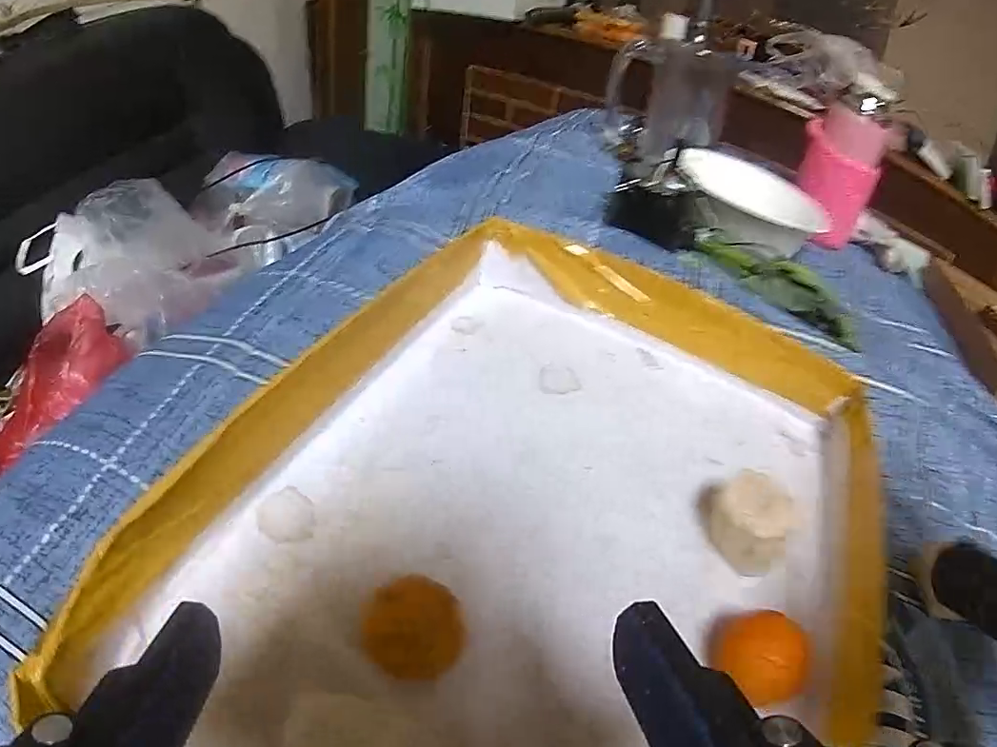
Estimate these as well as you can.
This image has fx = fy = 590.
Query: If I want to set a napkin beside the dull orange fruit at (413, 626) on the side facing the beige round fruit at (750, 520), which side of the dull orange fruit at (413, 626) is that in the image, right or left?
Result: Right
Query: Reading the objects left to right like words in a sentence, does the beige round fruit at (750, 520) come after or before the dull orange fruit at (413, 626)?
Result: After
